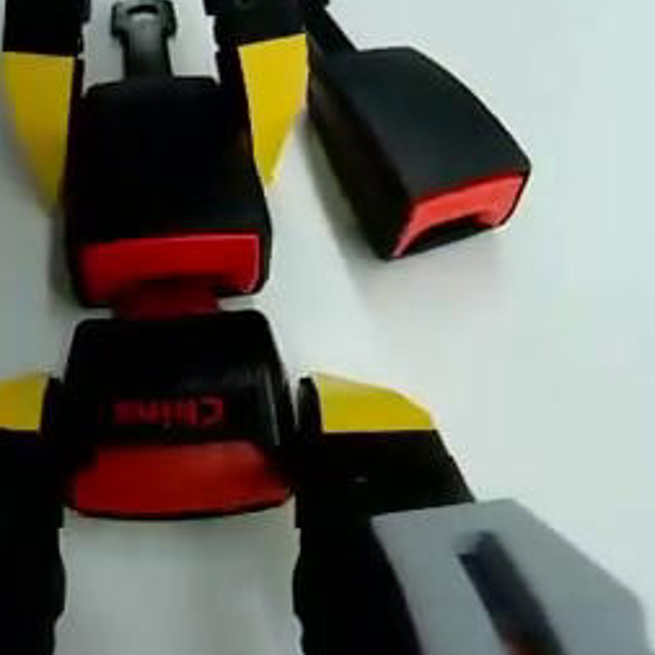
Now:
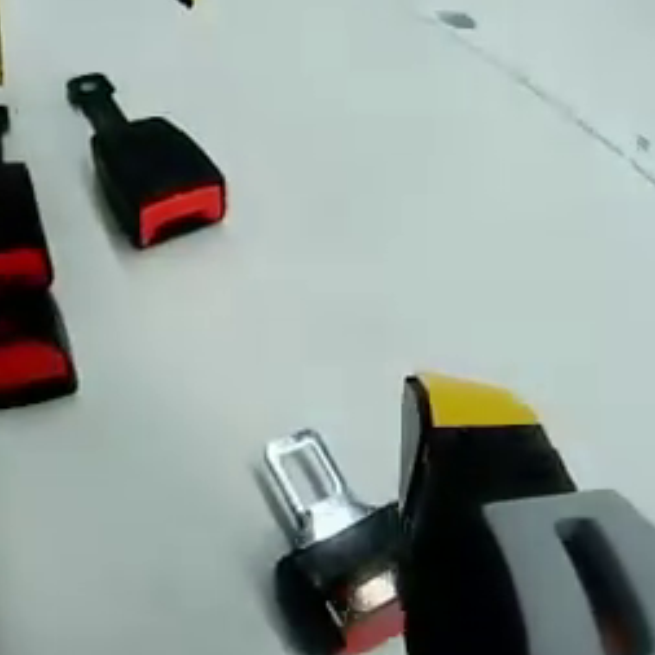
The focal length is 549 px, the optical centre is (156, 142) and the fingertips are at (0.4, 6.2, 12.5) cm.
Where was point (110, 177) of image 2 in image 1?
[342, 134]
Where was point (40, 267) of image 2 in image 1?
[250, 266]
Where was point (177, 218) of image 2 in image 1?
[453, 219]
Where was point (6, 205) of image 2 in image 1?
[187, 155]
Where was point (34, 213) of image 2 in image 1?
[250, 174]
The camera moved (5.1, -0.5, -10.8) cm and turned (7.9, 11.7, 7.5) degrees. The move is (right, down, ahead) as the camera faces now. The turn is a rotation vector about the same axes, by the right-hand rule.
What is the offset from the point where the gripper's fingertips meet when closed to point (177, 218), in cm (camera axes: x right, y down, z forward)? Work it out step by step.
In image 1: (453, 219)
Lens distortion: too large to triangulate
Estimated depth ≈ 26.2 cm
Right of the camera = (x - centre x) * depth / focal length = (177 - 156) * 26.2 / 549 = 1.0 cm
Down from the camera = (y - centre y) * depth / focal length = (218 - 142) * 26.2 / 549 = 3.6 cm
Offset = (right, down, depth) - fingertips = (1.0, 3.6, 26.2) - (0.4, 6.2, 12.5) = (0.6, -2.6, 13.7) cm
Between the fingers? no
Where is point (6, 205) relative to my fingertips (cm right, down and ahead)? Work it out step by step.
In image 1: (187, 155)
Lens distortion: too large to triangulate
Estimated depth ≈ 24.9 cm
Right of the camera ≈ -7.0 cm
Down from the camera ≈ 2.9 cm
Offset = (right, down, depth) - fingertips = (-7.0, 2.9, 24.9) - (0.4, 6.2, 12.5) = (-7.4, -3.3, 12.4) cm
Between the fingers? no
